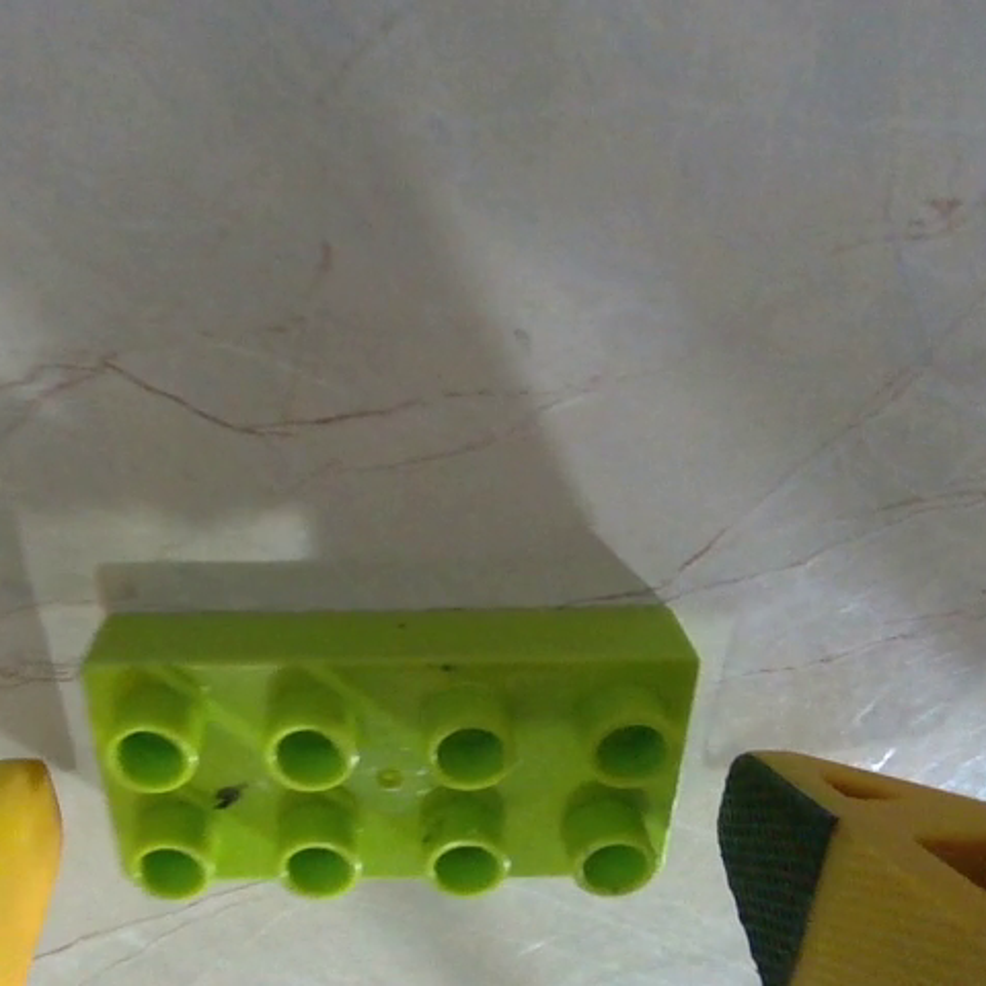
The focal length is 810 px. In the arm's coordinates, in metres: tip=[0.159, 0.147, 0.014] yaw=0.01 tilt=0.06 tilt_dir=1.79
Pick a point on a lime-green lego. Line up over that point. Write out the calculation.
Lime-green lego: at (317, 750)
Spot straight below the gripper: (391, 800)
Offset right in the picture ≈ -0.008 m
Offset up in the picture ≈ 0.012 m
Picture right, in the arm's axes = (cos(yaw), sin(yaw)) = (cos(0.01), sin(0.01)) = (1.000, 0.010)
Picture up, in the arm's axes = (-sin(yaw), cos(yaw)) = (-0.010, 1.000)
Move = offset right × picture right + offset up × picture up = -0.008 × (1.000, 0.010) + 0.012 × (-0.010, 1.000) = (-0.008, 0.012) m
New position = tip + move = (0.159, 0.147) + (-0.008, 0.012) = (0.151, 0.159) m
Length of the move = √((-0.008)² + 0.012²) = 0.014 m
Lined up already (within 0.02 m)? 0.014 < 0.02, so yes
